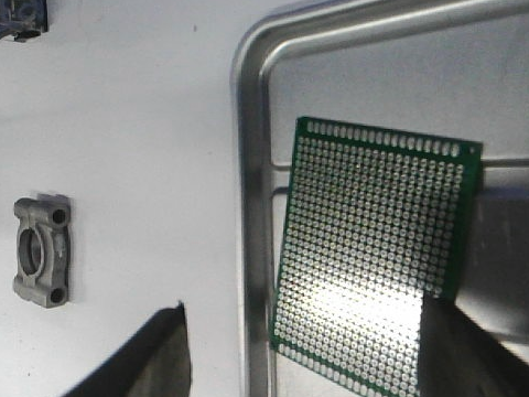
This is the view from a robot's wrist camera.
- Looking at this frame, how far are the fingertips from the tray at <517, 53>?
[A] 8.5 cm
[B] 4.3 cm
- A
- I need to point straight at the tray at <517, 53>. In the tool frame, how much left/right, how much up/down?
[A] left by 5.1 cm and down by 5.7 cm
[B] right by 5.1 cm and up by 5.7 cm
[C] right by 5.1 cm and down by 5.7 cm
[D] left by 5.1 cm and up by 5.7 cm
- B
